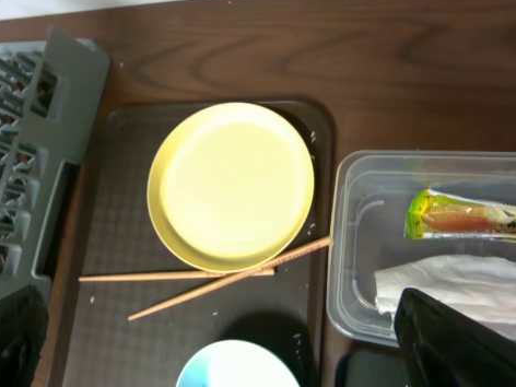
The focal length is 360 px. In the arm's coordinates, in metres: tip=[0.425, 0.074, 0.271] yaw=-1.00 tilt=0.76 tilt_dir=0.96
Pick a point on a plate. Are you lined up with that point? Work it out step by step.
Plate: at (231, 186)
Spot straight below the gripper: (313, 294)
Gap right in the image ≈ -0.081 m
Gap up in the image ≈ 0.114 m
Image right, in the arm's axes = (cos(yaw), sin(yaw)) = (cos(-1.00), sin(-1.00)) = (0.540, -0.841)
Image up, in the arm's axes = (-sin(yaw), cos(yaw)) = (0.841, 0.540)
Move = gap right · image right + gap up · image up = -0.081 · (0.540, -0.841) + 0.114 · (0.841, 0.540) = (0.052, 0.130) m
New position = tip + move = (0.425, 0.074) + (0.052, 0.130) = (0.477, 0.204) m
Distance to move = √(0.052² + 0.130²) = 0.140 m
Lined up (within 0.02 m)? 0.140 ≥ 0.02, so no
